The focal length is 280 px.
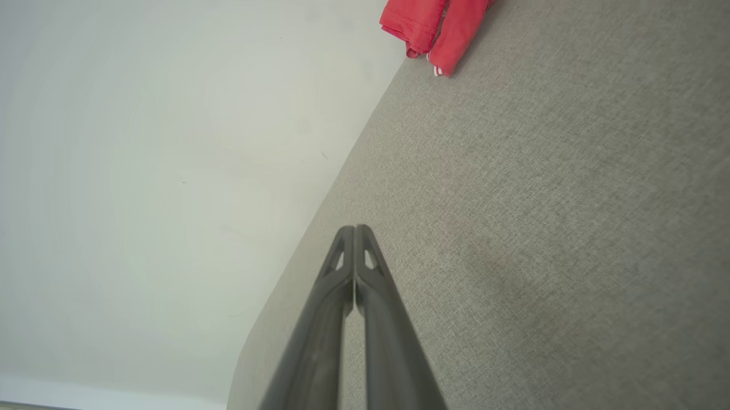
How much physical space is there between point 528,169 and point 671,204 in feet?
0.22

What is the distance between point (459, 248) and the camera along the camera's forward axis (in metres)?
0.18

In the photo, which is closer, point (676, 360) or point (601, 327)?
point (676, 360)

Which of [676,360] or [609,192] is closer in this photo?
[676,360]

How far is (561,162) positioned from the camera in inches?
5.77

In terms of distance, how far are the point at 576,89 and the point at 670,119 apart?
5.4cm

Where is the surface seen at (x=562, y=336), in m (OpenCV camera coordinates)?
(0.085, 0.048, 0.120)

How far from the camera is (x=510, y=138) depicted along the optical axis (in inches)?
7.17

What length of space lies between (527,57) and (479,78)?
4.4 centimetres

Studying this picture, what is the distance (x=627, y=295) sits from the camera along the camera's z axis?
10.6 centimetres

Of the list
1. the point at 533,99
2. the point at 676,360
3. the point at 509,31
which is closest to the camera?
the point at 676,360

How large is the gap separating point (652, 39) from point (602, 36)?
0.03 m

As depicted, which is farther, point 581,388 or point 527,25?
point 527,25

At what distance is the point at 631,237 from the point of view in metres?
0.11

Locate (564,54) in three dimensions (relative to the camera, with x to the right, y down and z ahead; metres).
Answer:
(0.124, -0.106, 0.170)

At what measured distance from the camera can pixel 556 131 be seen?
15.5 cm

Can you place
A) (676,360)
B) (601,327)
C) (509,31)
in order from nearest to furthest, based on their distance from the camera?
(676,360), (601,327), (509,31)

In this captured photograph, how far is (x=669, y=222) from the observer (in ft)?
0.34

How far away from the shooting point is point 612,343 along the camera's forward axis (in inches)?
4.14

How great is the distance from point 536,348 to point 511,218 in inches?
2.72

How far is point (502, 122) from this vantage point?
19.4cm

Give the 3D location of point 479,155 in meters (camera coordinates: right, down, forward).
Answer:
(0.081, -0.051, 0.201)

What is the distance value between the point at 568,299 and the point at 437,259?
83 millimetres
